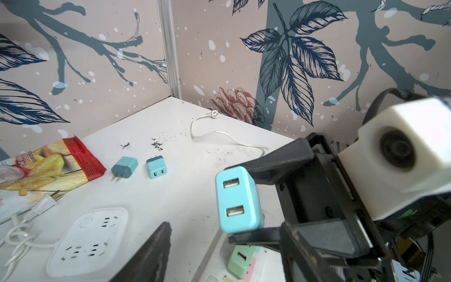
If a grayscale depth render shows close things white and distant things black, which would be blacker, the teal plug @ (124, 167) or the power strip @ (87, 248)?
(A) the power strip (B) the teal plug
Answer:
B
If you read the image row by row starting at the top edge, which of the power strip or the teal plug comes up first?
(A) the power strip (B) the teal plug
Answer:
B
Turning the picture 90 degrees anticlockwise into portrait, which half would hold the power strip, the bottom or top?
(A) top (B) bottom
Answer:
B
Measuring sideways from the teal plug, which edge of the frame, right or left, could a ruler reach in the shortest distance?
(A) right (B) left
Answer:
B
